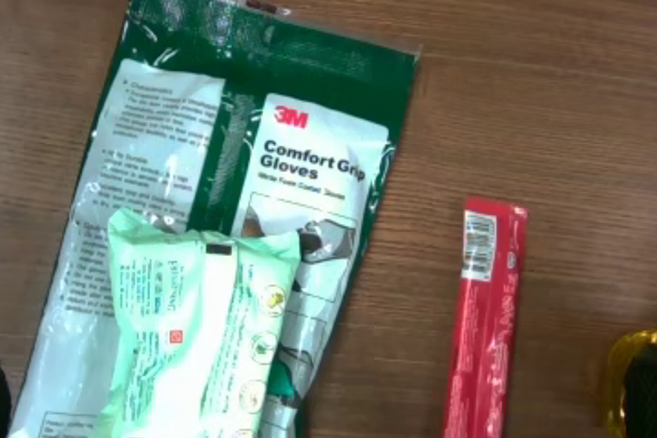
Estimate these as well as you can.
- Splitting the photo into two halves along a vertical line through the gripper, is the smaller pale green packet at column 199, row 281 found in the left or right part?
- Left
- If the next step is grabbing the smaller pale green packet at column 199, row 281, which way, right or left in the camera image, should the gripper head?
- Left
